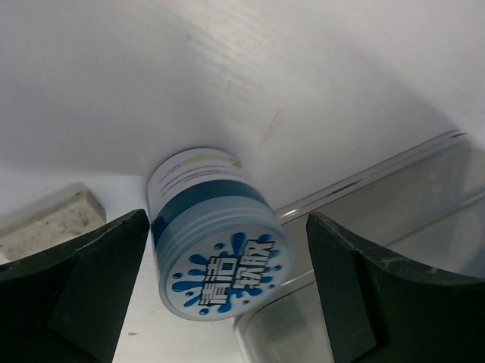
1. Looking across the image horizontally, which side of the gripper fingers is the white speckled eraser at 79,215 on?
left
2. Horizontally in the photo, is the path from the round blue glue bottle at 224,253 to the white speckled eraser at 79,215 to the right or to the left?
left
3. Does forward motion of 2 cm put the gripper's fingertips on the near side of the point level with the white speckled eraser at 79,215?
No
